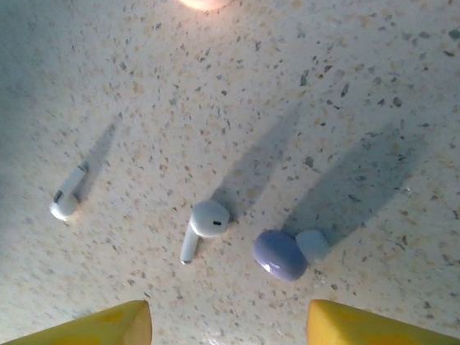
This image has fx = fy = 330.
A gripper sweeps horizontally across the image from the left edge to the right edge. Which does it pass first, the loose lilac earbud seen at (x=279, y=255) or the white stemmed plastic earbud seen at (x=203, y=225)?
a: the white stemmed plastic earbud b: the loose lilac earbud
a
Which way in the image should the loose lilac earbud seen at (x=279, y=255) be dragged so it ends up nearer the white stemmed plastic earbud seen at (x=203, y=225), left or right?
a: left b: right
a
